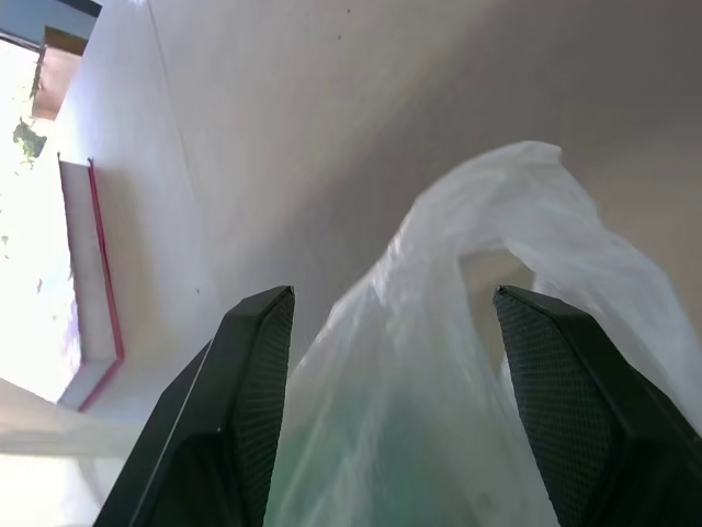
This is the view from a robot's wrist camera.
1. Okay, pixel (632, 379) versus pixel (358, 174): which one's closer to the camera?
Pixel (632, 379).
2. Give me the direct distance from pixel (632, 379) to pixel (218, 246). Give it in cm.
24.1 centimeters.
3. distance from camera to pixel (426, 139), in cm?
16.9 centimeters.
